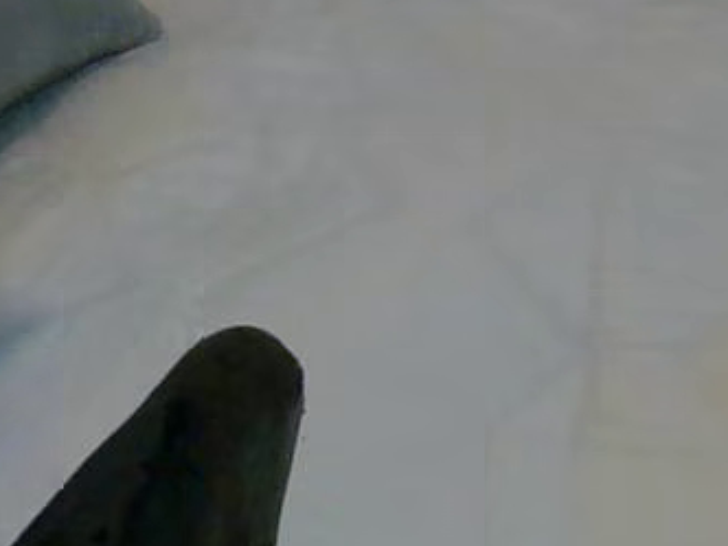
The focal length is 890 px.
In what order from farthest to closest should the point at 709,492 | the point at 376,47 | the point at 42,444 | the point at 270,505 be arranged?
1. the point at 376,47
2. the point at 42,444
3. the point at 709,492
4. the point at 270,505

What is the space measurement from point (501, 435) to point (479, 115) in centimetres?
19.1

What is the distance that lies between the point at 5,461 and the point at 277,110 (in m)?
0.218

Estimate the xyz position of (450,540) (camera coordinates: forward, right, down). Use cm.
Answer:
(25.8, 2.6, 7.9)

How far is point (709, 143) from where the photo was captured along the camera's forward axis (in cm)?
37.2

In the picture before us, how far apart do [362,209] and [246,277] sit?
58 mm

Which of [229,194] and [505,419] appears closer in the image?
[505,419]

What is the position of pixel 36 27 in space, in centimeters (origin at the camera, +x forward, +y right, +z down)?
(48.6, -16.5, -12.5)

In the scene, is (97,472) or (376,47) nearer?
(97,472)

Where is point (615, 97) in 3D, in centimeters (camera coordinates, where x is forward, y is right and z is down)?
(41.3, 11.9, -8.3)

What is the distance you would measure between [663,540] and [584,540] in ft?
0.074

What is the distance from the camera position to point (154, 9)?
0.582 meters

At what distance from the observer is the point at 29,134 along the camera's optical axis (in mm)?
482

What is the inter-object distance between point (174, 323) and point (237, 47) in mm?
226

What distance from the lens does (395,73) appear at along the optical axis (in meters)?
0.468

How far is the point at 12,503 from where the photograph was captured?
0.994ft

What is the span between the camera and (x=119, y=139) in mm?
464

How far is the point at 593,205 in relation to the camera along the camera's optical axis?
357 millimetres

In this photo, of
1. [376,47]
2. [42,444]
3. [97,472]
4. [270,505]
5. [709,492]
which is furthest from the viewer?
[376,47]

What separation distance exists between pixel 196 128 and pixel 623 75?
21.3 cm

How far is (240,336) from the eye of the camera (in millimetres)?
100

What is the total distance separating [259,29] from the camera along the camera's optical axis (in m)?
0.536
